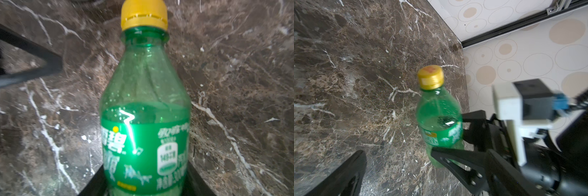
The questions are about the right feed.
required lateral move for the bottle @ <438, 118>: right
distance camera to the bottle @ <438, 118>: 151 millimetres
